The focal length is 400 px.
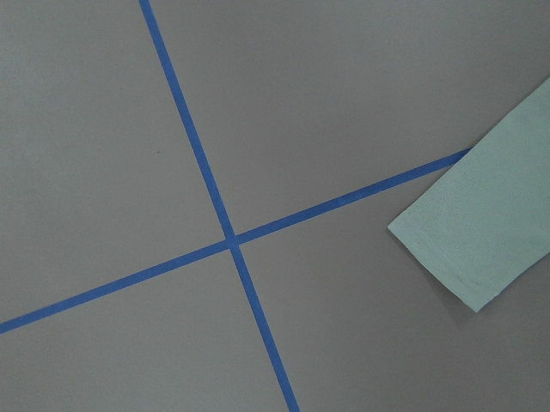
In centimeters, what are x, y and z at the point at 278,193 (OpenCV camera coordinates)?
(0.3, -1.5, 40.7)

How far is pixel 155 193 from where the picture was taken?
409 millimetres

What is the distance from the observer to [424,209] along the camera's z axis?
0.400 meters

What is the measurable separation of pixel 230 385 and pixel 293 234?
0.539 ft

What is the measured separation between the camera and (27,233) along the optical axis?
0.411 meters

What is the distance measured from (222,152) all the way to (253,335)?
0.617ft

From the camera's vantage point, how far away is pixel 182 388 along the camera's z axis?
40.2cm

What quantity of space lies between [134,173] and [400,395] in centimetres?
34.9

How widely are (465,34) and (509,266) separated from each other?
0.784 feet

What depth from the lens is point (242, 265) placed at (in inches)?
15.94

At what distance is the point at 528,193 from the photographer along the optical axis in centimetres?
39.9

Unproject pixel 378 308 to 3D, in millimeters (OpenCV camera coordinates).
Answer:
(103, 100, 400)

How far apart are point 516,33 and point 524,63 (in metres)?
0.032

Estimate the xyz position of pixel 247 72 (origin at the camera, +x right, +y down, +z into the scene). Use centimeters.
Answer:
(-2.9, -14.0, 41.1)

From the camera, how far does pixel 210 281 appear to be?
0.405 meters

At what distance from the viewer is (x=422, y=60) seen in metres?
0.408

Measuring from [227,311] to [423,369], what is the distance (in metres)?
0.204

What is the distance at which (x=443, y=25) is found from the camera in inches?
16.08
